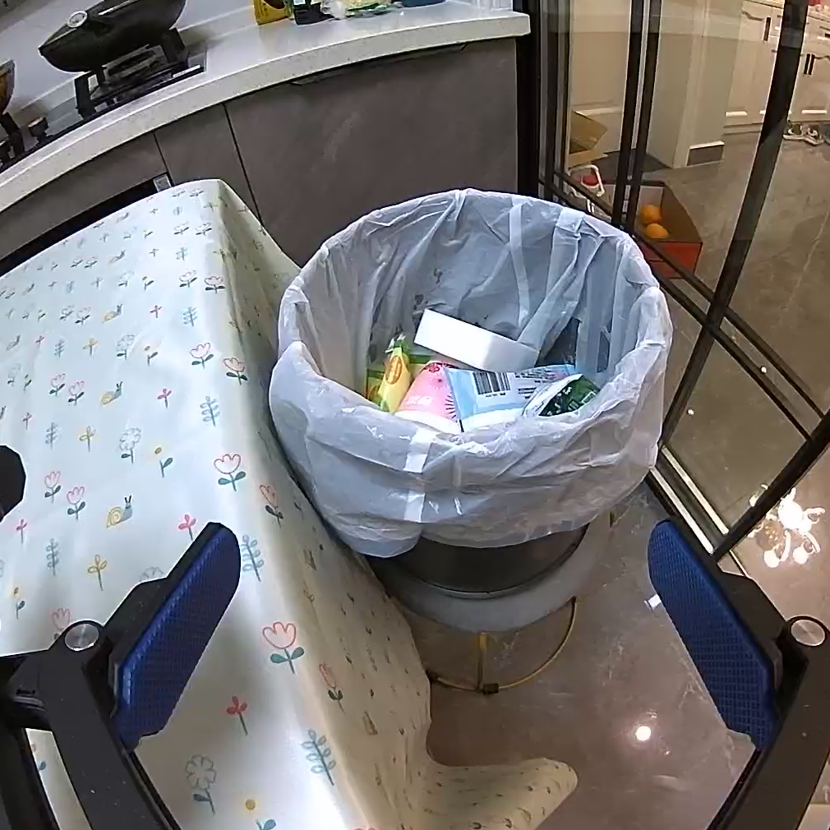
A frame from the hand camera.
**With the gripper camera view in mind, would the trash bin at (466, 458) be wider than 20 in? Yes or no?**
no

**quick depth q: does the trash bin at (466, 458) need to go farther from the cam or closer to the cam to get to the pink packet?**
farther

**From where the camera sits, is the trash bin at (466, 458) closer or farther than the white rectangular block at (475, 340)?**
closer

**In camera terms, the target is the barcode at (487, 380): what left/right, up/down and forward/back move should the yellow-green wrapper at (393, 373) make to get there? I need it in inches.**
right 3.0 in, down 0.3 in, back 0.9 in

